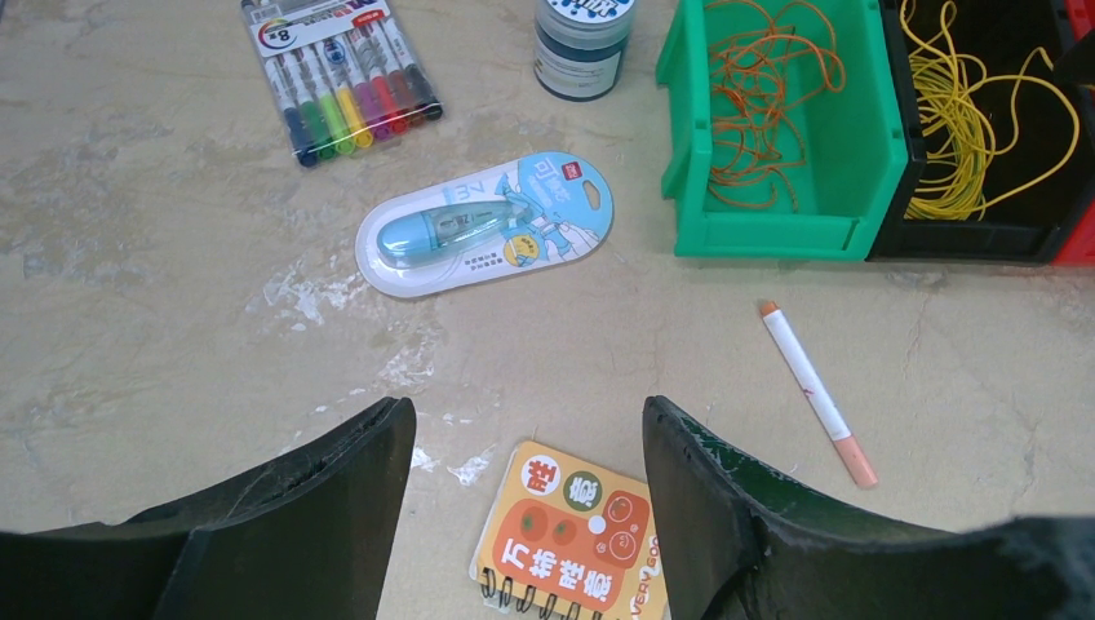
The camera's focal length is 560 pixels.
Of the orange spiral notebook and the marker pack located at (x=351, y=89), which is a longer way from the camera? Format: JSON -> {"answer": "marker pack"}
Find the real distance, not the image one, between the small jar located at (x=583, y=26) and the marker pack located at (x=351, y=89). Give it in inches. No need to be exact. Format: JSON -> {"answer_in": 6}
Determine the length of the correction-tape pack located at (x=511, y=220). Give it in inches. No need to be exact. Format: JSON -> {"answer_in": 7}
